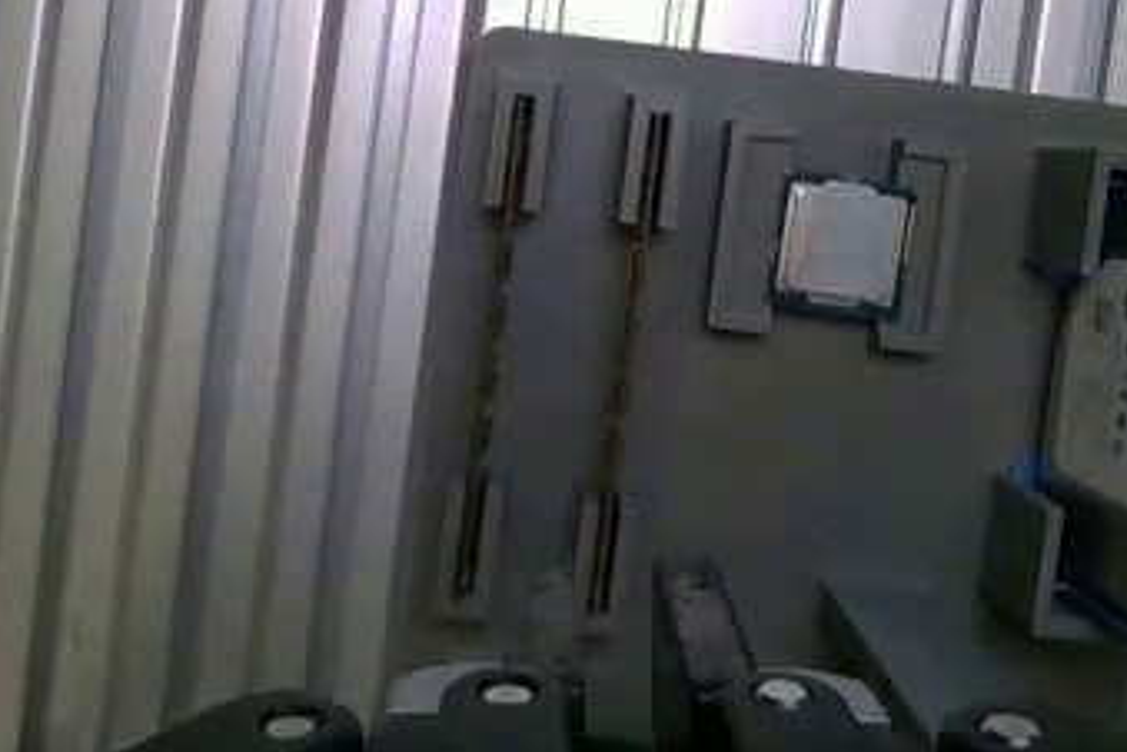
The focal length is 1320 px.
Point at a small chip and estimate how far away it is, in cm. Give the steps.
Location: (846, 231)
Edges: (832, 313), (851, 181)
Apparent size = sqrt((851 - 832)^2 + (313 - 181)^2) = 133 px
Real size ≈ 3.6 cm
Depth = focal length * real size / apparent size = 1320 * 3.6 / 133 = 35.7 cm
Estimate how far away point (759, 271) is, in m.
0.358
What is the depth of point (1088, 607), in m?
0.327
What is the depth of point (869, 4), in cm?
37.1
